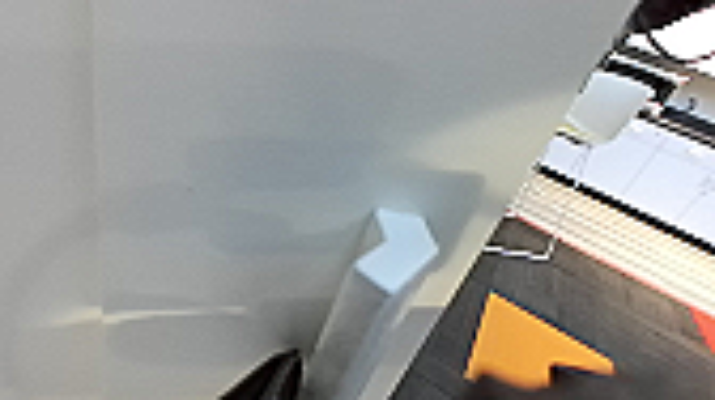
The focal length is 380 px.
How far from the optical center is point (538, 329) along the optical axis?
181.2cm

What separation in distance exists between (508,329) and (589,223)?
1751mm

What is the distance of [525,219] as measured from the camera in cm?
273.6

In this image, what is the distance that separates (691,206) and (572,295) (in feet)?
6.20

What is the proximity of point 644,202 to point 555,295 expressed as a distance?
1.92m

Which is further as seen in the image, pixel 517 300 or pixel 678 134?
pixel 678 134

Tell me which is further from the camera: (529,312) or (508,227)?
(508,227)

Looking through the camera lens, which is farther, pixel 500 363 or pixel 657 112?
pixel 657 112

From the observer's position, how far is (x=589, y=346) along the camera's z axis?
72.08 inches

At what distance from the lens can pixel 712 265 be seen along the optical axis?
300.9 cm

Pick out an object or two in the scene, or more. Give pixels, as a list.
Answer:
- small white handle (389, 257)

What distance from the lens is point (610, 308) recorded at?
215.7 cm

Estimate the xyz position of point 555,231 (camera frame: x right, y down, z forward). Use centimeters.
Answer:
(143.8, 15.3, 269.7)

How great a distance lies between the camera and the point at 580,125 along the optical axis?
1905 millimetres

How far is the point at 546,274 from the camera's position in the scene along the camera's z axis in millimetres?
2241

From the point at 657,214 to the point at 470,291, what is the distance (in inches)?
96.94

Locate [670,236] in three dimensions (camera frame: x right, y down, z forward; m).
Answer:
(2.705, 0.221, 3.225)

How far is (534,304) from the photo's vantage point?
196.7 cm
